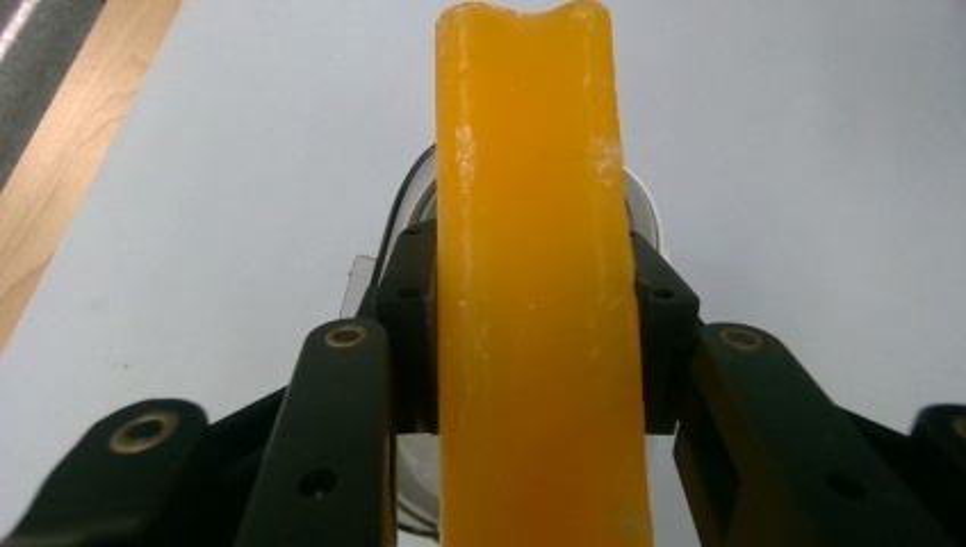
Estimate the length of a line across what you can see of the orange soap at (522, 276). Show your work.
Actual size ≈ 3.1 cm
Opposite edges: (439, 278), (632, 274)
Apparent size = √((632 - 439)² + (278 - 274)²) = 193 px
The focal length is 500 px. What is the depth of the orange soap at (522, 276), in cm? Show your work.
Depth = focal length × actual size / apparent size = 500 × 3.1 / 193 = 8.0 cm
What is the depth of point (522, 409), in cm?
7.5
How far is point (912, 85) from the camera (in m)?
0.21
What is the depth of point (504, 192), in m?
0.08
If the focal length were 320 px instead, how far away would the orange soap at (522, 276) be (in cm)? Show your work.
Depth = focal length × actual size / apparent size = 320 × 3.1 / 193 = 5.1 cm
